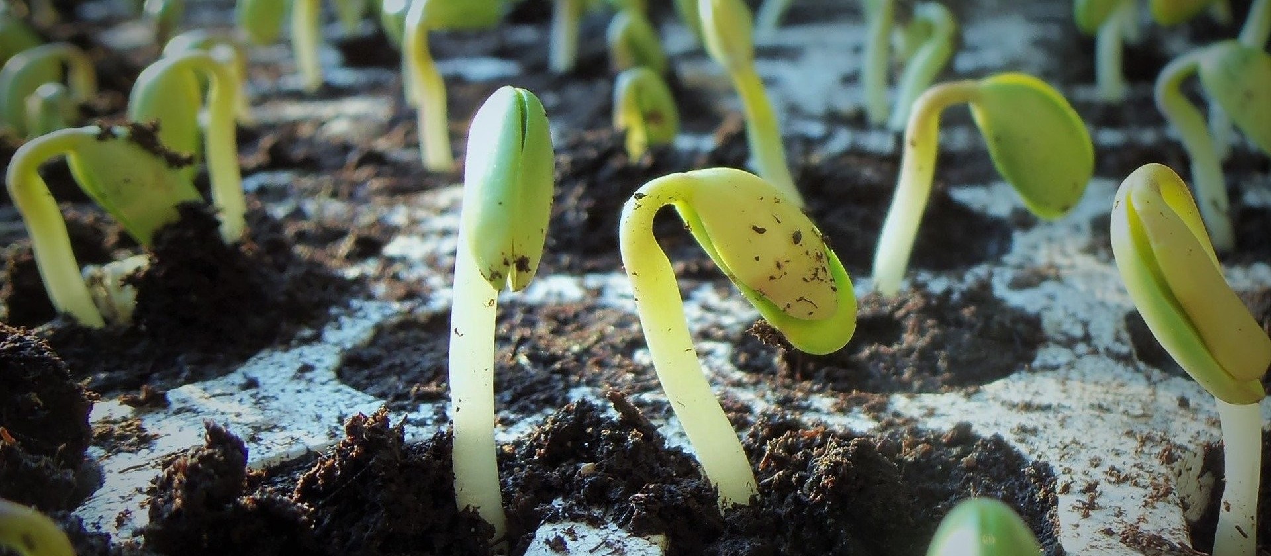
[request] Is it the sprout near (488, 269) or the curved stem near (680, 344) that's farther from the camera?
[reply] the curved stem
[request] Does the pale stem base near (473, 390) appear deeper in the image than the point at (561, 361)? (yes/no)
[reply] no
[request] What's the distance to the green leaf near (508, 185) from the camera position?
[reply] 154 mm
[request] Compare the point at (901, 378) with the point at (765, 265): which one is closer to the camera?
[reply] the point at (765, 265)
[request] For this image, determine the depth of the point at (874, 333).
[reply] 235 mm
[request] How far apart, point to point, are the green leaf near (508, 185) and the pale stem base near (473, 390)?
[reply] 33 mm
